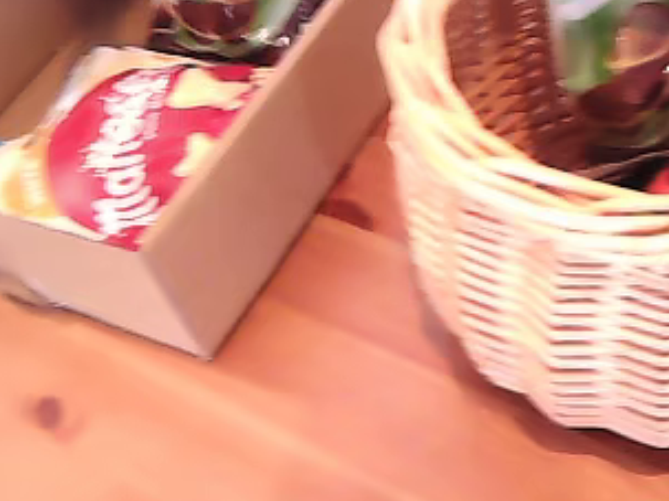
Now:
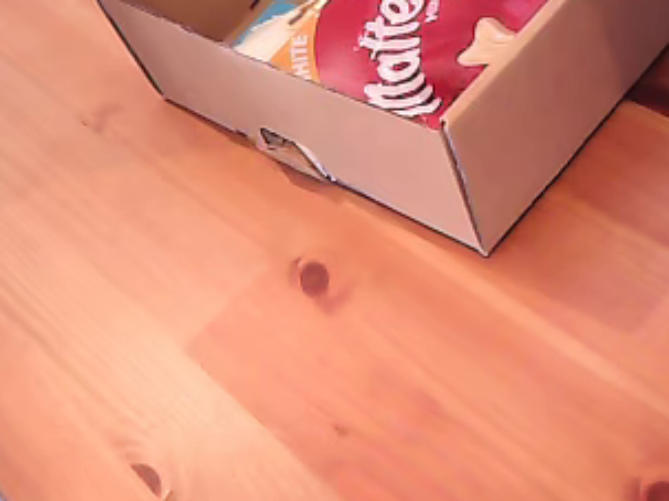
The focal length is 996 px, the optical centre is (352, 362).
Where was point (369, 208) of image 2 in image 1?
[97, 328]
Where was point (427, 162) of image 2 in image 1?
[134, 280]
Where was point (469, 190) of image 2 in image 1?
[177, 303]
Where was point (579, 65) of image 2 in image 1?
[265, 187]
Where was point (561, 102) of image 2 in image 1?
[255, 222]
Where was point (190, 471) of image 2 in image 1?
out of view
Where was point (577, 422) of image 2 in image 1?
out of view
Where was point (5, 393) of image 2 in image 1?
out of view
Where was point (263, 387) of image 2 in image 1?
out of view
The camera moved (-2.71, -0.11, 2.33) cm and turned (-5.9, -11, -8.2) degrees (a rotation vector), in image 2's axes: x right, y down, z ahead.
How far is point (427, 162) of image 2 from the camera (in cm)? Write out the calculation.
Match in image 1: (134, 280)
Lens distortion: small
Corrected for the turn = (134, 280) rotated by (5.9, 11, 8.2) degrees = (347, 162)
Shift in x = 347 - 427 = -80 px
Pixels from centre = 347 - 352 = -5 px
Depth = (focal length * move right - pixels from centre * move ahead) / shift = (996 * (-2.71) - (-5) * 2.33) / (-80) = (-2699.16 - (-11.65)) / (-80) = -2687.51 / (-80) = 33.6 cm
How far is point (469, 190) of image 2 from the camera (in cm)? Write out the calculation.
Match in image 1: (177, 303)
Lens distortion: small
Corrected for the turn = (177, 303) rotated by (5.9, 11, 8.2) degrees = (386, 190)
Shift in x = 386 - 469 = -83 px
Pixels from centre = 386 - 352 = 34 px
Depth = (focal length * move right - pixels from centre * move ahead) / shift = (996 * (-2.71) - 34 * 2.33) / (-83) = (-2699.16 - 79.22) / (-83) = -2778.38 / (-83) = 33.5 cm
